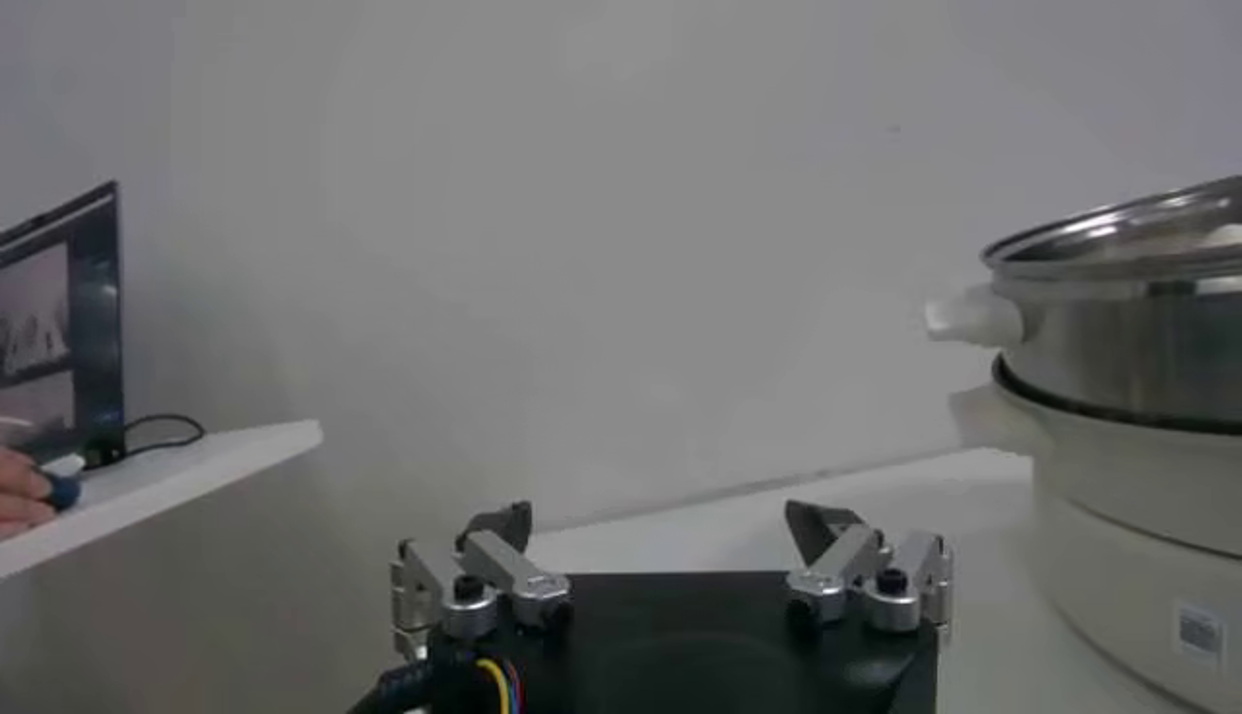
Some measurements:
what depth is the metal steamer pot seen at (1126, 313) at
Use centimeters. 25.5 cm, roughly.
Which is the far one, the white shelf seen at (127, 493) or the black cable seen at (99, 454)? The black cable sits farther back.
